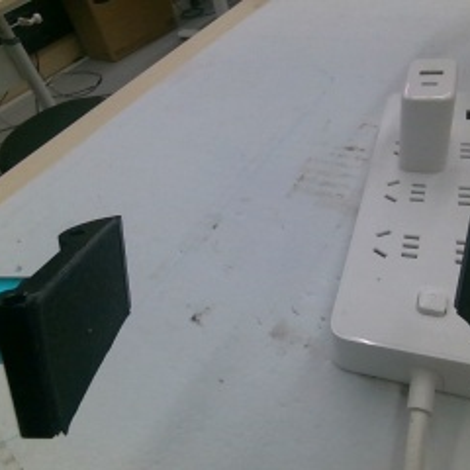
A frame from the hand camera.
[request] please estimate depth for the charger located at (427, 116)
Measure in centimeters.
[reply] 22.9 centimeters
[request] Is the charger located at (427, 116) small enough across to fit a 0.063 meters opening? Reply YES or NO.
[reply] YES
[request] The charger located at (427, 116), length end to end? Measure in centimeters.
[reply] 6.4 centimeters
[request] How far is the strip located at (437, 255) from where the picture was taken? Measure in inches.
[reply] 8.3 inches
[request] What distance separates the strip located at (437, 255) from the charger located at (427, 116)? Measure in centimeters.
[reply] 7.7 centimeters
